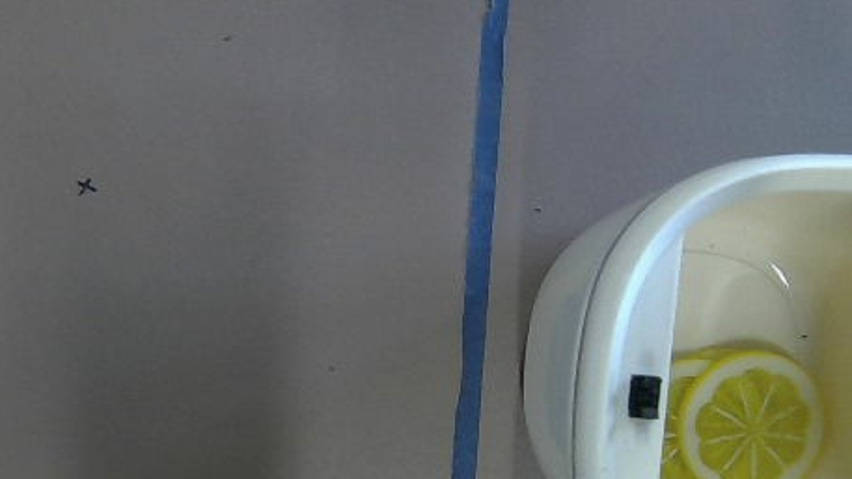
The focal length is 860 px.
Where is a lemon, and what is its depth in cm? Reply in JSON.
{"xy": [750, 412], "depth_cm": 35.0}
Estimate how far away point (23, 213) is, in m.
0.367
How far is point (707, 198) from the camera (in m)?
0.220
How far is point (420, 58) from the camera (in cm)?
35.7
